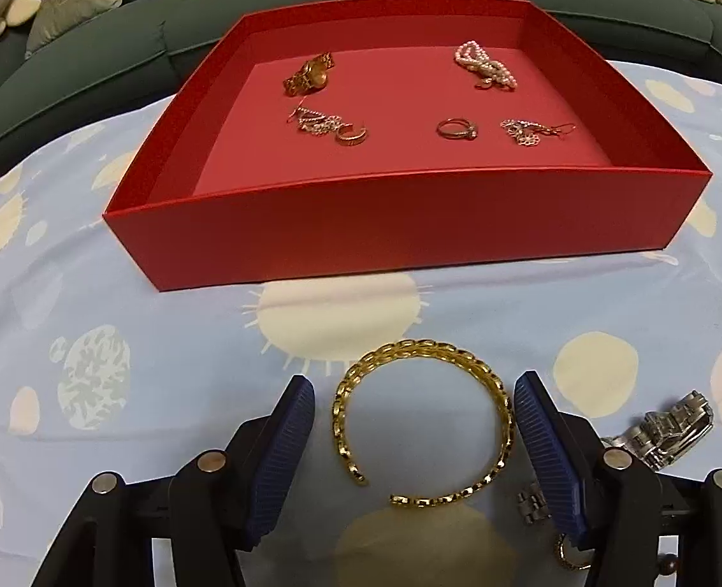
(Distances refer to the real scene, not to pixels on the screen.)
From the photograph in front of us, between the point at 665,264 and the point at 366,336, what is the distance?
0.460 ft

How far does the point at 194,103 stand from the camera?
19.1 cm

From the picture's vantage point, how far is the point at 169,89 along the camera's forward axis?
28.06 inches

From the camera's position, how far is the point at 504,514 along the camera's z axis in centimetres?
10.2

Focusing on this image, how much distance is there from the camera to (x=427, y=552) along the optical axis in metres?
0.099

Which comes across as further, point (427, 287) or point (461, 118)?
point (461, 118)

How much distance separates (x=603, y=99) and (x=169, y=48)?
803 millimetres

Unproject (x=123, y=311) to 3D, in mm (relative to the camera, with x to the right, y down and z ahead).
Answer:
(-111, 9, 161)

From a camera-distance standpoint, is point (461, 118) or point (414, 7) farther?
point (414, 7)

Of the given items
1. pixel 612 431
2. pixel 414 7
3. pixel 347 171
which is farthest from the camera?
pixel 414 7

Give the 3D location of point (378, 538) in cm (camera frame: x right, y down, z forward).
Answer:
(0.3, 7.4, 10.3)

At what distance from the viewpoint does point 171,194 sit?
0.567ft

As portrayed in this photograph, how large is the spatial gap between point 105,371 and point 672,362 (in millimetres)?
235

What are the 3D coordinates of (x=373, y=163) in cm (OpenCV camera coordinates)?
(0.5, -6.7, 19.7)

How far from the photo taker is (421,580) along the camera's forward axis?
0.309ft

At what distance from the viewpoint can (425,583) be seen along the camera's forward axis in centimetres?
9.3

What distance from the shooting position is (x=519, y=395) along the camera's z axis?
0.360 feet

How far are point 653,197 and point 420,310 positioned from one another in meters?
0.103

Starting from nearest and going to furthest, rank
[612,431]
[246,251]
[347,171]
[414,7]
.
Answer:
1. [612,431]
2. [246,251]
3. [347,171]
4. [414,7]

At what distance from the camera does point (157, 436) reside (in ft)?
0.415

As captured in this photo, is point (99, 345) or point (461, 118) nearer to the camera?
point (99, 345)

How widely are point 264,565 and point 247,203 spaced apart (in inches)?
4.54

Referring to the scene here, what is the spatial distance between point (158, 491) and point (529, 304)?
5.33 inches
